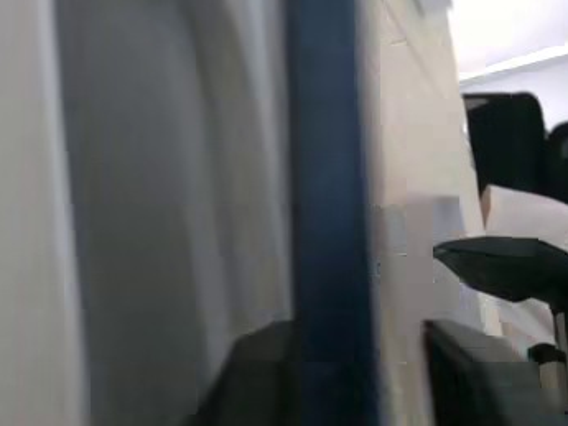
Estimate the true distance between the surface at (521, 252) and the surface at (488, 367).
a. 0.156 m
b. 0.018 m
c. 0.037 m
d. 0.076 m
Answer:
a.
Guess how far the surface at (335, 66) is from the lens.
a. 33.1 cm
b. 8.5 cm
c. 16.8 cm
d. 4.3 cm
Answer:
b.
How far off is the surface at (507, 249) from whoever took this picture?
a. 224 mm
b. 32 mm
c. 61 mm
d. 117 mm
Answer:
a.
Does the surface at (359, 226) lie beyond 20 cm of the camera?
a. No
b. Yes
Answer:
a.
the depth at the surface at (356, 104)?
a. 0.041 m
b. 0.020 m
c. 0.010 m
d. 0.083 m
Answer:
d.
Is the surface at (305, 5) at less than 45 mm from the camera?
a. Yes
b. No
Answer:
b.
